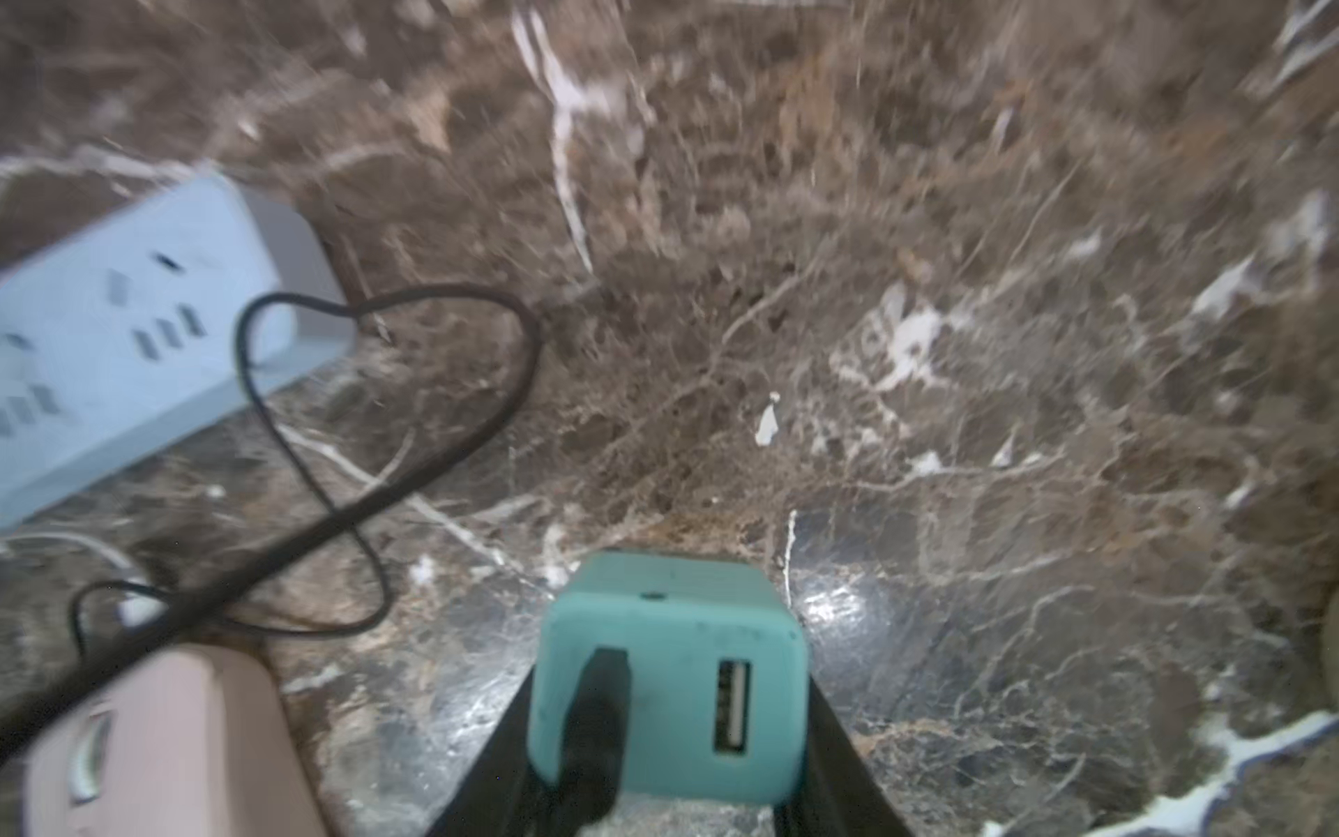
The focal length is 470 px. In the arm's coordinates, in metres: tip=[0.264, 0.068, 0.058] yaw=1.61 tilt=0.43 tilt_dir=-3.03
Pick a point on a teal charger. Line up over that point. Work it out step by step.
Teal charger: at (708, 635)
Spot straight below the gripper: (669, 682)
Gap right in the picture: about 0.006 m
Gap up in the picture: about 0.022 m
Picture right, in the arm's axes = (cos(yaw), sin(yaw)) = (cos(1.61), sin(1.61)) = (-0.039, 0.999)
Picture up, in the arm's axes = (-sin(yaw), cos(yaw)) = (-0.999, -0.039)
Move = gap right * picture right + gap up * picture up = 0.006 * (-0.039, 0.999) + 0.022 * (-0.999, -0.039) = (-0.022, 0.005) m
New position = tip + move = (0.264, 0.068) + (-0.022, 0.005) = (0.242, 0.073) m
Length of the move = sqrt((-0.022)^2 + 0.005^2) = 0.023 m
Lined up before moving (within 0.02 m)? 0.023 >= 0.02, so no
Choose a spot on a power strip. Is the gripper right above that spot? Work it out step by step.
Power strip: at (123, 306)
Spot straight below the gripper: (669, 682)
Gap right in the picture: about -0.137 m
Gap up in the picture: about 0.073 m
Picture right, in the arm's axes = (cos(yaw), sin(yaw)) = (cos(1.61), sin(1.61)) = (-0.039, 0.999)
Picture up, in the arm's axes = (-sin(yaw), cos(yaw)) = (-0.999, -0.039)
Move = gap right * picture right + gap up * picture up = -0.137 * (-0.039, 0.999) + 0.073 * (-0.999, -0.039) = (-0.068, -0.140) m
New position = tip + move = (0.264, 0.068) + (-0.068, -0.140) = (0.196, -0.072) m
Length of the move = sqrt((-0.068)^2 + (-0.140)^2) = 0.156 m
Lined up (within 0.02 m)? 0.156 >= 0.02, so no
